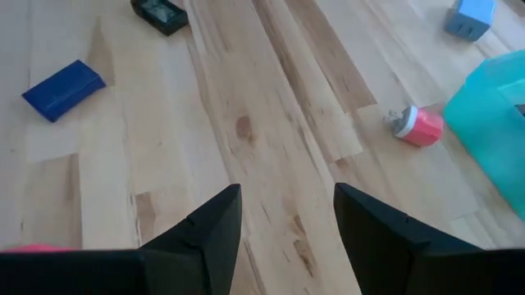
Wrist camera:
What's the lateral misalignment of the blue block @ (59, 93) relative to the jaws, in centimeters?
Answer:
left by 21.2 cm
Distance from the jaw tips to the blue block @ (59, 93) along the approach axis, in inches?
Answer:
roughly 6.3 in
